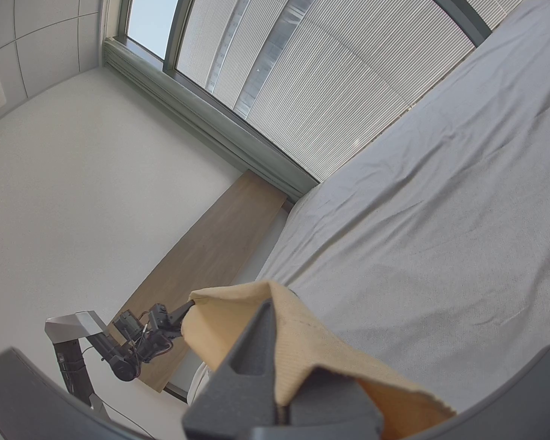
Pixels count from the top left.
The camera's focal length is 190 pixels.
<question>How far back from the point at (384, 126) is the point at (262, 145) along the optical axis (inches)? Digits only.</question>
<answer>13.4</answer>
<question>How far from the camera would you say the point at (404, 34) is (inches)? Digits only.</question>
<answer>23.1</answer>
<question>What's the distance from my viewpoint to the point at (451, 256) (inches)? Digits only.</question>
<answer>9.9</answer>
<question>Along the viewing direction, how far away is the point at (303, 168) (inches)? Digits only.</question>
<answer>57.1</answer>
